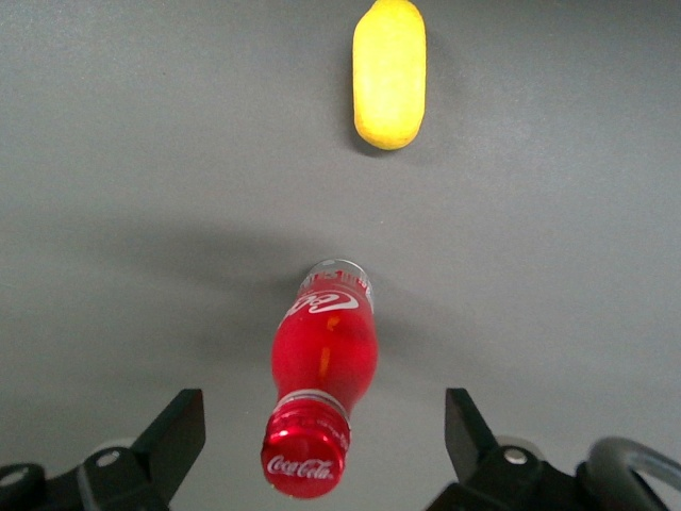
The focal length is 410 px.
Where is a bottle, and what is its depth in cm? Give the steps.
Pixel: (325, 348)
Opposite edges: (273, 363), (364, 392)
Apparent size = √((364 − 273)² + (392 − 363)²) = 96 px
Actual size ≈ 3.8 cm
Depth = focal length × actual size ÷ apparent size = 410 × 3.8 ÷ 96 = 16.2 cm
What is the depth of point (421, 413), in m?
0.314
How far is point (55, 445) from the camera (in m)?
0.323
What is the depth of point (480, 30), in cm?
26.2
